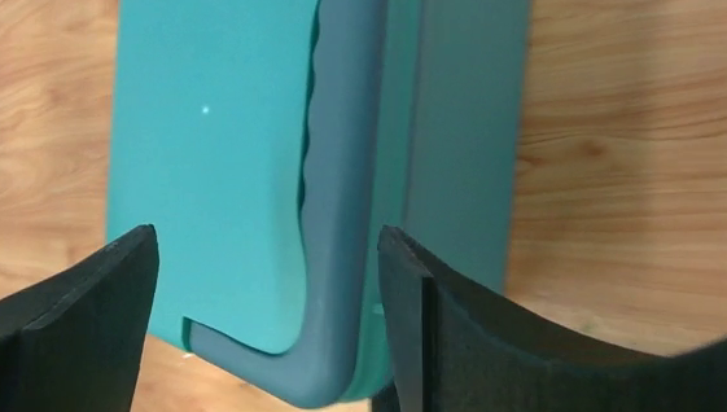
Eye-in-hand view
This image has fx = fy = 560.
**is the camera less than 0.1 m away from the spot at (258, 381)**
No

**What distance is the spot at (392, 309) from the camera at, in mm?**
I'd say 133 mm.

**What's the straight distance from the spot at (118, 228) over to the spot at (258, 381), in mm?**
Somewhere around 107 mm.

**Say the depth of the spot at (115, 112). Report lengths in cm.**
Approximately 25.6 cm.

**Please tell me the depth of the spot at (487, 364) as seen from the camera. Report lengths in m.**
Its depth is about 0.073 m.

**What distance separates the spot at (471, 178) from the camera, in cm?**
Roughly 25.1 cm.

